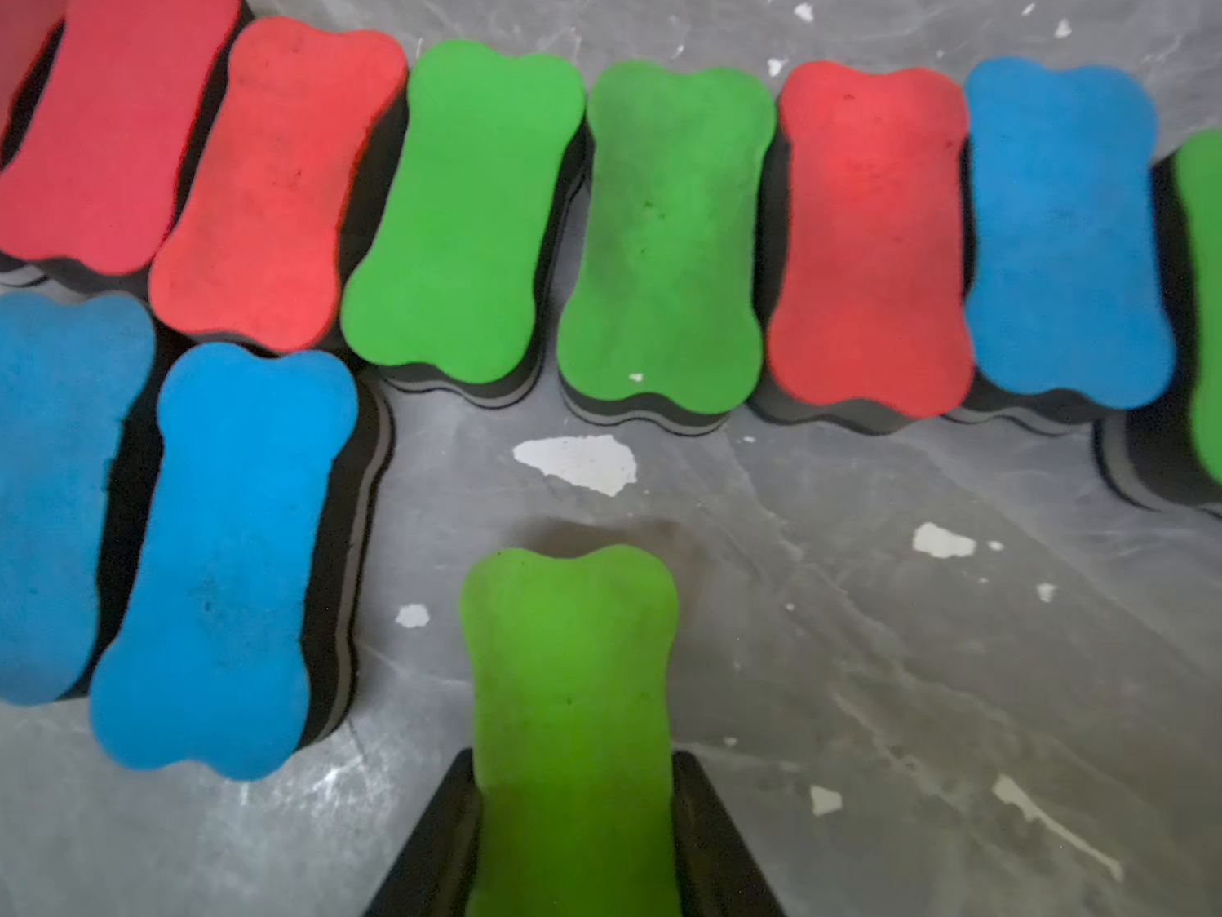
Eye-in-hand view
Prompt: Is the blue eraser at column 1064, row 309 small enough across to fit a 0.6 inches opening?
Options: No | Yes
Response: No

